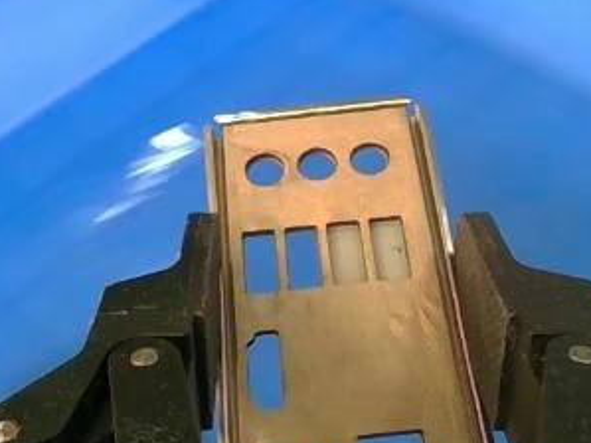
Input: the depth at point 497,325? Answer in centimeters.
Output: 13.5
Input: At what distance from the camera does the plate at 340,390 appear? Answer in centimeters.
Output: 15.0
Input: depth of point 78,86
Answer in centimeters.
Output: 34.1
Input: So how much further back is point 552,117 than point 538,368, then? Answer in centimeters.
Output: 21.4
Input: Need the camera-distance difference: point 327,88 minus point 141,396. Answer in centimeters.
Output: 23.8
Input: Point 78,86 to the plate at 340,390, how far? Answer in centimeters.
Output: 22.9
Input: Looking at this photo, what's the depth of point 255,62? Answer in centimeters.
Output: 35.4
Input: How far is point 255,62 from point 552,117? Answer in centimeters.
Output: 12.0
